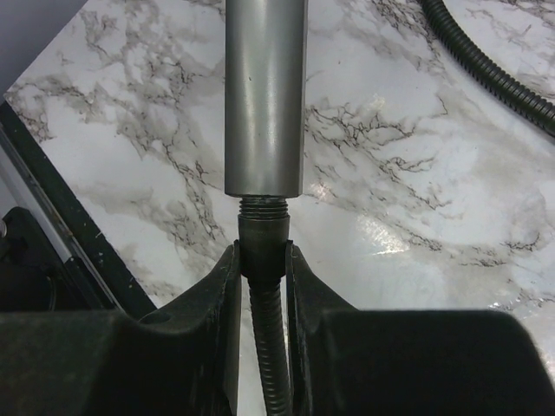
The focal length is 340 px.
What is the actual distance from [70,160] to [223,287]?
1.017 ft

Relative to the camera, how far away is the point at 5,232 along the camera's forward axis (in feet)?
1.062

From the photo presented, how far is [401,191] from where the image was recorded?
0.231 meters

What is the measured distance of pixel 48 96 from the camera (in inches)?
14.57

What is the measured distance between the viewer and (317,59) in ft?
0.915

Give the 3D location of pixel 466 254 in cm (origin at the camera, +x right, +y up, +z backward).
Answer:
(11.6, -2.8, -21.0)

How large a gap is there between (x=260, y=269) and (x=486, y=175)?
16.9cm

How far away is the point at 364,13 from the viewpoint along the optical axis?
277mm

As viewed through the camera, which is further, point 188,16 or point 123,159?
point 188,16

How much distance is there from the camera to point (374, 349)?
0.106 feet

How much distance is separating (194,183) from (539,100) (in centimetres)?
24.8

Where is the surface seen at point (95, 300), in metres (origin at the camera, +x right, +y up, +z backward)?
(-0.154, -0.076, -0.282)

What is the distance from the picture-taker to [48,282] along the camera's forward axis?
0.924 feet

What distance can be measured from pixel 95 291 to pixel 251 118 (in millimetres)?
240

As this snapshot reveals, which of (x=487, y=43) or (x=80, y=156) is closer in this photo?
(x=487, y=43)

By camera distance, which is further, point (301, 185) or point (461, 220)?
point (461, 220)

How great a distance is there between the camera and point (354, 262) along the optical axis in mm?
229
